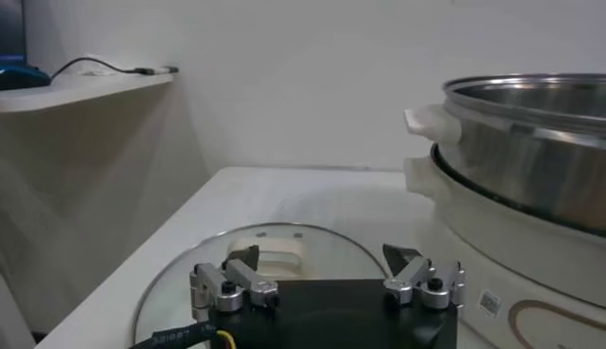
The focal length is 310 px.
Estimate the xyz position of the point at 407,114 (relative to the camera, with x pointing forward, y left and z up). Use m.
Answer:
(0.323, -0.106, 0.066)

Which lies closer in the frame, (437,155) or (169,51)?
(437,155)

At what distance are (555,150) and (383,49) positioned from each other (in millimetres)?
451

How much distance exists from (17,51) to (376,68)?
754mm

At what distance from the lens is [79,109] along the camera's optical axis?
733 millimetres

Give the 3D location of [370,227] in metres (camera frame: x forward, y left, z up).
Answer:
(0.484, -0.101, -0.077)

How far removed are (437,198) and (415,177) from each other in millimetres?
33

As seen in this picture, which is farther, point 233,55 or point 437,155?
point 233,55

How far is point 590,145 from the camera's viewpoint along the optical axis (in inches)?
7.29

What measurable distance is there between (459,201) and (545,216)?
72 mm

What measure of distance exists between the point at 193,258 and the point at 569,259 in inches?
15.65

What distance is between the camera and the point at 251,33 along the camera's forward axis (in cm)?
62.0

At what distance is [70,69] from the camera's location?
2.168 ft

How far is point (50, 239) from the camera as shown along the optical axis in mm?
901

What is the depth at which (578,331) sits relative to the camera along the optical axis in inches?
8.85

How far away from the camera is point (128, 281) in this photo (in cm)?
38.8

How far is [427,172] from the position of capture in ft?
1.06

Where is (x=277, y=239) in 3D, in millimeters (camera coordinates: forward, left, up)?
(334, 30, -66)

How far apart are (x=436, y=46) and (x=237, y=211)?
0.47 meters

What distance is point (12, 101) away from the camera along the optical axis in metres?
0.38

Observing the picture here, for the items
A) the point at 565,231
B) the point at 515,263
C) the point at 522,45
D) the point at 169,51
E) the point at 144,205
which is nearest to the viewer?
the point at 565,231

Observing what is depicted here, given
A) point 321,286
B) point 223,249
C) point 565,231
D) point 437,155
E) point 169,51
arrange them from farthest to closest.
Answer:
1. point 169,51
2. point 223,249
3. point 437,155
4. point 565,231
5. point 321,286

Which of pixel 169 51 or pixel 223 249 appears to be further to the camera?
pixel 169 51
